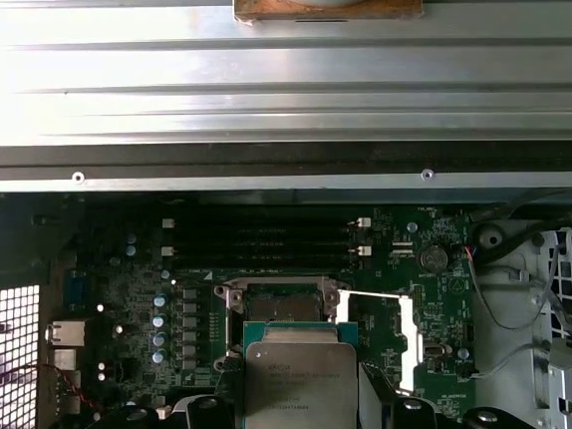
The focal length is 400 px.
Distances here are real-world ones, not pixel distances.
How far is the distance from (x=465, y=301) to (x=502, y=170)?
6.84 inches

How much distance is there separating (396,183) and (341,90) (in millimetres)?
202

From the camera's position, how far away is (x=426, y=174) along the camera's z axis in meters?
0.154

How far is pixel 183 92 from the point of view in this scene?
33.3 centimetres

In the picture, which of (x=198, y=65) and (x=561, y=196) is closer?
(x=561, y=196)

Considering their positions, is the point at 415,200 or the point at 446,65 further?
the point at 446,65

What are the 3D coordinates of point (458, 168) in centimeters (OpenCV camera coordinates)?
(6.7, -1.8, 15.4)

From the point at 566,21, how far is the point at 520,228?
18.1cm

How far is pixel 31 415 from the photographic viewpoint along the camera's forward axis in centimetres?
25.1

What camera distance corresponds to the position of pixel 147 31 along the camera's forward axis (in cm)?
33.8

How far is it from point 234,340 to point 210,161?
0.179 meters

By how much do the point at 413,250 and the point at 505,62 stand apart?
0.182 metres

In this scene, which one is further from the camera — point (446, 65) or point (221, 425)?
point (446, 65)

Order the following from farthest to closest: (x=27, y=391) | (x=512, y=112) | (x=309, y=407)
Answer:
(x=512, y=112) > (x=27, y=391) > (x=309, y=407)

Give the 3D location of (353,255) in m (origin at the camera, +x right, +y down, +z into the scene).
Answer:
(0.050, 0.031, 0.295)

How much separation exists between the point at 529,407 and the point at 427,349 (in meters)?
0.105

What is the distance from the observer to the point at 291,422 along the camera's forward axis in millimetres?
144

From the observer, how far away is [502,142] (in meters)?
0.155

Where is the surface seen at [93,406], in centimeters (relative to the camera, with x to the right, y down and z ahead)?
(-14.0, 13.9, 27.9)

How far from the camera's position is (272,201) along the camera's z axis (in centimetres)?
29.3

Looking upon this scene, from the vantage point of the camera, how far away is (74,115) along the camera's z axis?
33.0 centimetres

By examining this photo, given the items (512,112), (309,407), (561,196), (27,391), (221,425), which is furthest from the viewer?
(512,112)

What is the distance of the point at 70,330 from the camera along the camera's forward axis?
0.267m
